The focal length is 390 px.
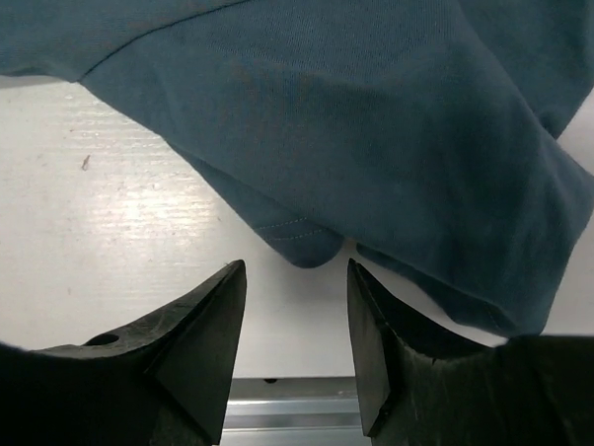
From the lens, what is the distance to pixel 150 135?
0.533ft

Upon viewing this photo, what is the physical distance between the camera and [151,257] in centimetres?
17.7

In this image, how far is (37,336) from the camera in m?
0.192

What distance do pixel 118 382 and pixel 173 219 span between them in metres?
0.123

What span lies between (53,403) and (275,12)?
133mm

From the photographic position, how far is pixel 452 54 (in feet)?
0.411

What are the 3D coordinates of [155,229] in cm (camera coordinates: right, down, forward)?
(-6.3, 0.3, 17.3)

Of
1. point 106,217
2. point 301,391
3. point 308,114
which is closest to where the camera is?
point 308,114

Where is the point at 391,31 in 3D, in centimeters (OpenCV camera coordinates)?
(3.2, -6.5, 13.0)

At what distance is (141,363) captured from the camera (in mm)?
62

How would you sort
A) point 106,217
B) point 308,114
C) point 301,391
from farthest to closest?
1. point 301,391
2. point 106,217
3. point 308,114

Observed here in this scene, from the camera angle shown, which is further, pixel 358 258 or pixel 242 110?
pixel 358 258

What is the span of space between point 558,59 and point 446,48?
0.182 feet

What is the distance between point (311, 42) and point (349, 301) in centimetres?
9.4

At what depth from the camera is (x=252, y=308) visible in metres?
0.182

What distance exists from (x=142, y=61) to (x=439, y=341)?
0.448 ft

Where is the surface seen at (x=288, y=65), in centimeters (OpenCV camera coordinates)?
(-0.3, -5.4, 13.4)

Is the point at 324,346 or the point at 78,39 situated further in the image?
the point at 324,346

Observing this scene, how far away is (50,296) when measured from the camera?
7.28 inches

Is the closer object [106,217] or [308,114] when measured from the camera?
[308,114]

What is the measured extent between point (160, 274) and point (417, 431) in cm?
14.5

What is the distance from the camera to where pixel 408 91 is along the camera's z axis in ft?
0.426

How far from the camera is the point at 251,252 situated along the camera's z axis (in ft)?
0.572
